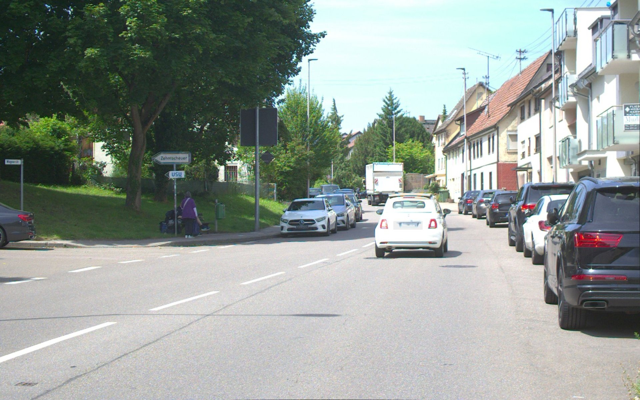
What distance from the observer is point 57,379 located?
9.24 m

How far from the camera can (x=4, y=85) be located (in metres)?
38.5

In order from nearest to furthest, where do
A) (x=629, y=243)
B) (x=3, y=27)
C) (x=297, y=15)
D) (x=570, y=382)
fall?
(x=570, y=382) → (x=629, y=243) → (x=3, y=27) → (x=297, y=15)

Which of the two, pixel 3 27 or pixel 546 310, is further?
pixel 3 27

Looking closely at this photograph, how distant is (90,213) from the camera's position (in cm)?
4013

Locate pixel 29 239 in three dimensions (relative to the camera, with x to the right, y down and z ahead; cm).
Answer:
(-820, 122, 3242)

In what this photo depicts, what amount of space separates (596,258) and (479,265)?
39.2 ft

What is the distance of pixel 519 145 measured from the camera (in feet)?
245

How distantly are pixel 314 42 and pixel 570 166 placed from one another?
16.5 meters

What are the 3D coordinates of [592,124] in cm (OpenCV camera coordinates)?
(1185, -305, 4936)

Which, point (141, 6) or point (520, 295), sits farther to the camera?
point (141, 6)

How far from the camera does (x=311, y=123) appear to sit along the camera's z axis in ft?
242

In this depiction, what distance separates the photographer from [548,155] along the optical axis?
66.3 metres

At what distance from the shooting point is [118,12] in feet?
118

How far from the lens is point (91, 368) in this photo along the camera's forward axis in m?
9.91

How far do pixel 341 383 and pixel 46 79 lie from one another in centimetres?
3467

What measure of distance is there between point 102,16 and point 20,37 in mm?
6641

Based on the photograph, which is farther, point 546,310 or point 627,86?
point 627,86

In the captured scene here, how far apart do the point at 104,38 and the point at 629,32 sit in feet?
55.9

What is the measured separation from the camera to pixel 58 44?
38.2 metres

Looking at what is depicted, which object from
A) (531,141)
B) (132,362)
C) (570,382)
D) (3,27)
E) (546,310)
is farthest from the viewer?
(531,141)

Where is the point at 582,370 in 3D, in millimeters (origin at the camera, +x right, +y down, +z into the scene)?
(2279, 1490, 9846)

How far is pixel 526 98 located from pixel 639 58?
3854 centimetres
